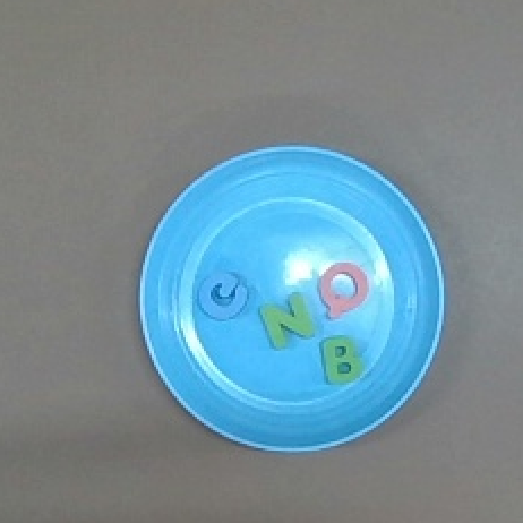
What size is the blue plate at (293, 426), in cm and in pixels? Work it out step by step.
Real size ~ 19.9 cm
Opposite edges: (139, 298), (444, 298)
Size in pixels = 444 - 139 = 305 px
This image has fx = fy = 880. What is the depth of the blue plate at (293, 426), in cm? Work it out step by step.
Distance = focal length * real size / size in pixels = 880 * 19.9 / 305 = 57.4 cm
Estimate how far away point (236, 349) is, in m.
0.59
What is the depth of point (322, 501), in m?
0.60
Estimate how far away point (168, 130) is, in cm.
58.5
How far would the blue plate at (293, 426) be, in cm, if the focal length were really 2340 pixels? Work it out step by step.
Distance = focal length * real size / size in pixels = 2340 * 19.9 / 305 = 152.7 cm
